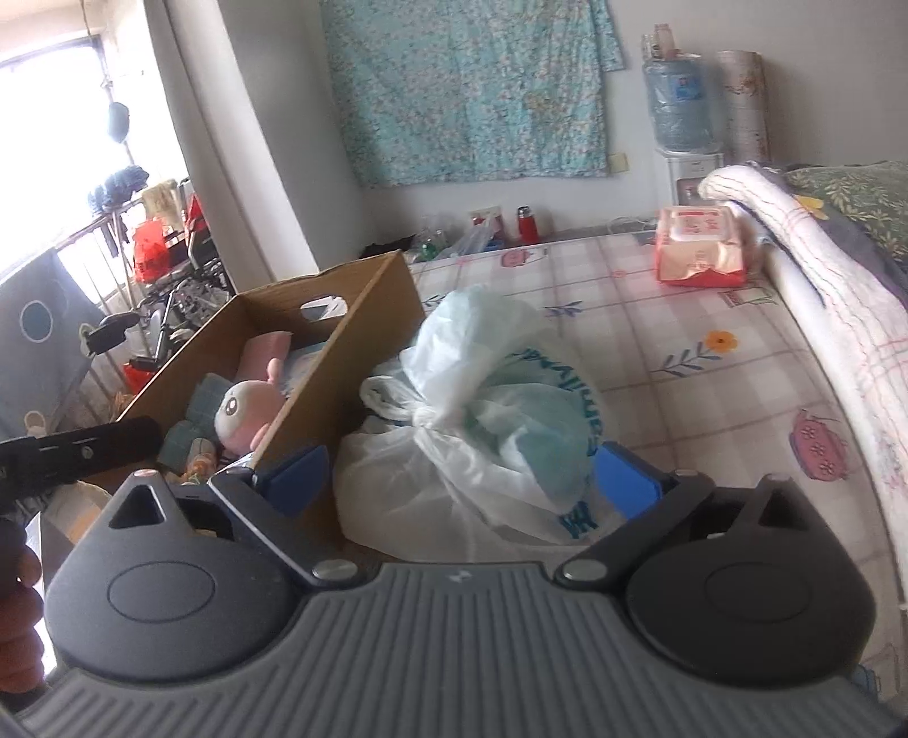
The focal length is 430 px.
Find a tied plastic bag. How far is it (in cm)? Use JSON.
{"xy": [471, 462], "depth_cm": 24.0}
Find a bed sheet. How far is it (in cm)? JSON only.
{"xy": [714, 382], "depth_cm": 32.5}
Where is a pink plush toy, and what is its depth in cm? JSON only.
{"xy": [247, 411], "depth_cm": 38.2}
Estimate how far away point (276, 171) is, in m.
1.453
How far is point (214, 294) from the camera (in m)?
1.771
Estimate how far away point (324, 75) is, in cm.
167.8
